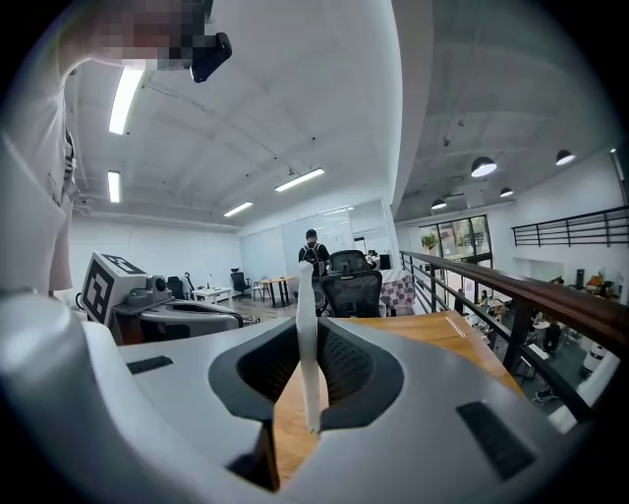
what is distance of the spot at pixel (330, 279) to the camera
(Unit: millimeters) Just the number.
1210
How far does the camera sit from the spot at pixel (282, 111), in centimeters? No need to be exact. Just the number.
201
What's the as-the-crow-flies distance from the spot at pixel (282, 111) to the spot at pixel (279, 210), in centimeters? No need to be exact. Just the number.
297
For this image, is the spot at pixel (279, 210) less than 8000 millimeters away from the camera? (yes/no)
yes
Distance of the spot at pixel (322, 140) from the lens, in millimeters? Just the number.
2837
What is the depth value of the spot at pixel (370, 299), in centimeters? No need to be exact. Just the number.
118
